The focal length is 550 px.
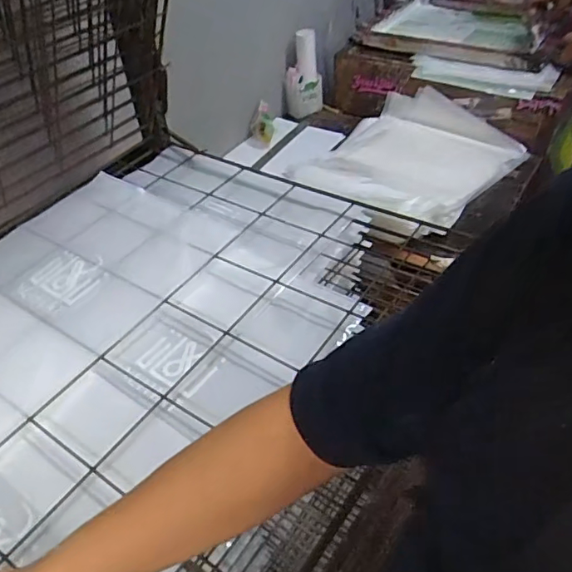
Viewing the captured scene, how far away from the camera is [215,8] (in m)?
1.332

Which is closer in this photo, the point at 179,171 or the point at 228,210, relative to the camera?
the point at 228,210

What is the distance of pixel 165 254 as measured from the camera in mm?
745

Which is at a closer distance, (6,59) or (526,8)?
(6,59)

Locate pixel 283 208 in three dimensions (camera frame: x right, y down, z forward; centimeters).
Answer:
(-0.3, -11.4, 81.2)

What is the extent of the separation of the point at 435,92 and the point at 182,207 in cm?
79.7

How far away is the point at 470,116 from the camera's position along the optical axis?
130.2 cm

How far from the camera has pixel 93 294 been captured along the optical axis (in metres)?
0.700

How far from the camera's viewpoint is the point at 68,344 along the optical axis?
0.642 metres

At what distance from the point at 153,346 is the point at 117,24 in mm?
464

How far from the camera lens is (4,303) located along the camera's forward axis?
2.266 ft

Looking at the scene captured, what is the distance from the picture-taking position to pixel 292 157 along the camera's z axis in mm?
1310

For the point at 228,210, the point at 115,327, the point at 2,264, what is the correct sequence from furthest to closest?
the point at 228,210, the point at 2,264, the point at 115,327

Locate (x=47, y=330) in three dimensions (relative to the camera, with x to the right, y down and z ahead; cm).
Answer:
(-28.3, 5.3, 65.8)

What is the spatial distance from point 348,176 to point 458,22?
2.114ft

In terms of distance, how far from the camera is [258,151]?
1401mm

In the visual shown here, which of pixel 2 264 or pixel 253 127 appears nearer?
pixel 2 264

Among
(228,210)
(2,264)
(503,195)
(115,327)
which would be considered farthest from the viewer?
(503,195)

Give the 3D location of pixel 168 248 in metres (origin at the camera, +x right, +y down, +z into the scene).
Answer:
(-0.161, -0.052, 0.757)

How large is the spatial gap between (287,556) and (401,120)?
1.070 meters

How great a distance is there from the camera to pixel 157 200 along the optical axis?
837 mm

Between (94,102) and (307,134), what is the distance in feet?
2.294

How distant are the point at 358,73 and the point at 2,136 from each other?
893 millimetres
